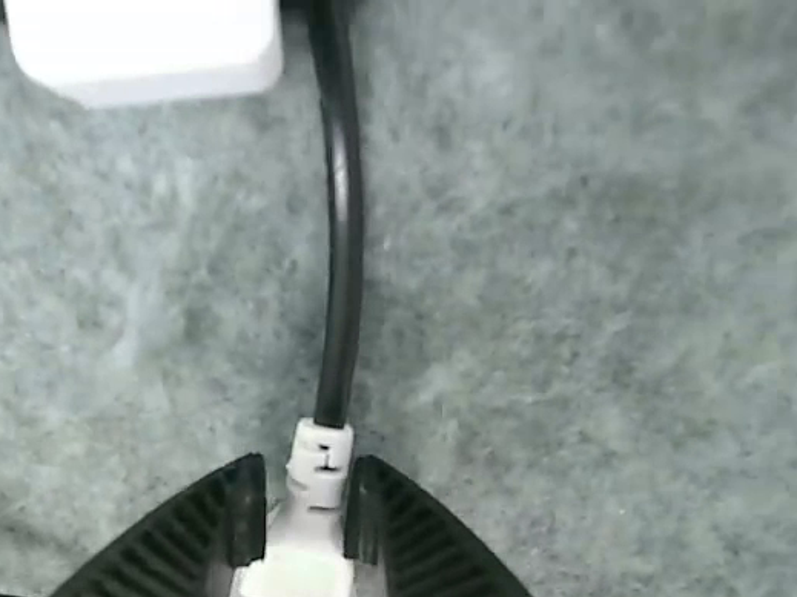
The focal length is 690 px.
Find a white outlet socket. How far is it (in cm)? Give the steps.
Location: (143, 43)
Edge pixels: (14, 54), (281, 54)
Size in the image = 281 - 14 = 267 px
True size ≈ 3.1 cm
Depth = focal length * true size / size in the image = 690 * 3.1 / 267 = 8.0 cm
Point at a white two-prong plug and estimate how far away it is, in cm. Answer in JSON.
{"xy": [298, 564], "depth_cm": 12.2}
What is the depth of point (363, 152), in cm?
10.7
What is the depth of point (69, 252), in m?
0.112
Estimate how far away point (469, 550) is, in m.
0.101
